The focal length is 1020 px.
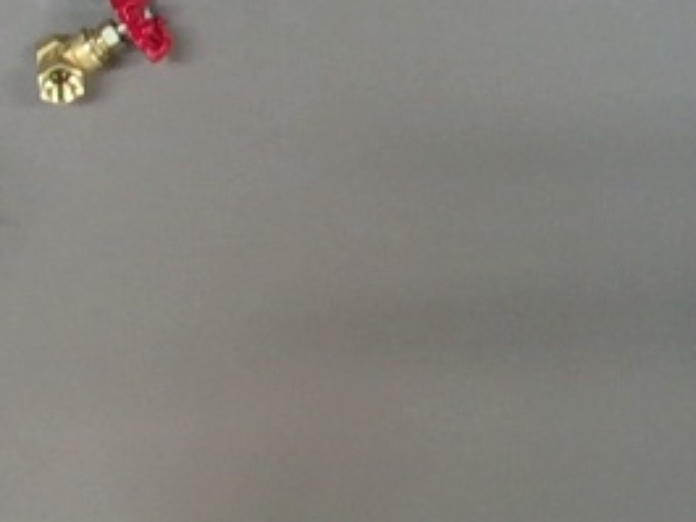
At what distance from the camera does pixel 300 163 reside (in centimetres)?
60.1

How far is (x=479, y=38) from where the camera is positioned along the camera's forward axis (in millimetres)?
597

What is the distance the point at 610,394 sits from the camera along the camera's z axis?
0.662 metres

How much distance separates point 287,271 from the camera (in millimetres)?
615

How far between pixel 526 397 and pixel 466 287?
82 millimetres

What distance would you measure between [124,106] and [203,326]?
14.1 cm

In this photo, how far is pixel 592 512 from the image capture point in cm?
68.0

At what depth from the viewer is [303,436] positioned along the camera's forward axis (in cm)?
64.3

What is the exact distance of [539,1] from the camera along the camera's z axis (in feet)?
1.957

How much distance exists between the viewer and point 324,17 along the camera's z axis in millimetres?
582

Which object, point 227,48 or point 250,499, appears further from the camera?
point 250,499

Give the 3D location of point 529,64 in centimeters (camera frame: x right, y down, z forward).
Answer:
(10.0, -11.2, 60.5)

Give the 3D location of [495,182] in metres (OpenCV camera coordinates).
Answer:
(0.083, -0.046, 0.619)

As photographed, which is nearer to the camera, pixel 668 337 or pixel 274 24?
pixel 274 24

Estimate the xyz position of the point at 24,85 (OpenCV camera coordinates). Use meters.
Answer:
(-0.186, -0.102, 0.568)

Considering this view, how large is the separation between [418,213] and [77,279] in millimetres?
207

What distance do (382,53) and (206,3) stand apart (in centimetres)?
10.4

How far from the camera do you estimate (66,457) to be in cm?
62.6

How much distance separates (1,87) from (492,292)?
0.316 metres

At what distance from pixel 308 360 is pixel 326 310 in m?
0.034
